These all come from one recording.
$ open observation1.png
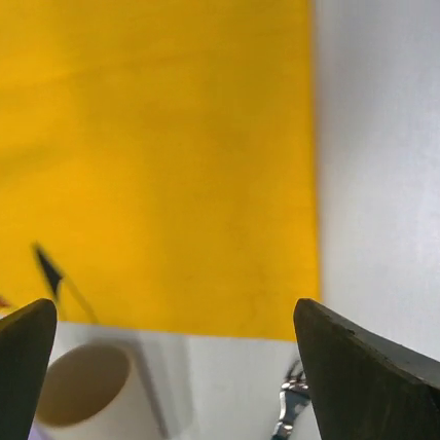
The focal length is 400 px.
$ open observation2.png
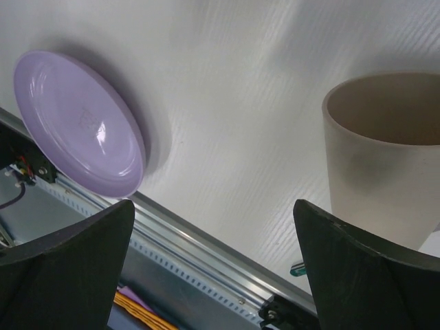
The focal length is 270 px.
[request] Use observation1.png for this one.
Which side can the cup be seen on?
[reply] left
